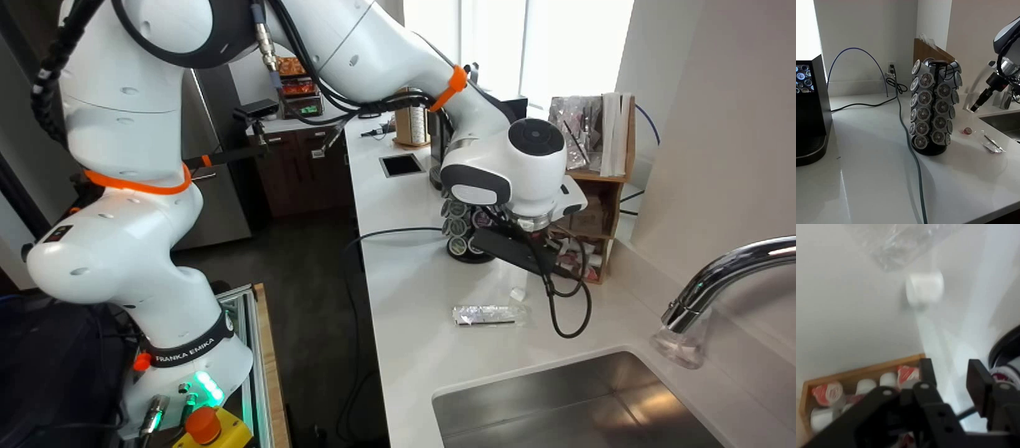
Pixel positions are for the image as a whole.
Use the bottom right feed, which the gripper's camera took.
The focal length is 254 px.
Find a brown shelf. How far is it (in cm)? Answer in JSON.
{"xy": [867, 370], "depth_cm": 33.4}
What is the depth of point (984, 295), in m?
0.277
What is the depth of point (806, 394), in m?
0.325
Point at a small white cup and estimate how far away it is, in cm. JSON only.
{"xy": [926, 288], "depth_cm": 26.0}
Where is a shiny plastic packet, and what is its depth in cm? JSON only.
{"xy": [903, 245], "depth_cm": 22.3}
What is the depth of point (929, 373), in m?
0.144
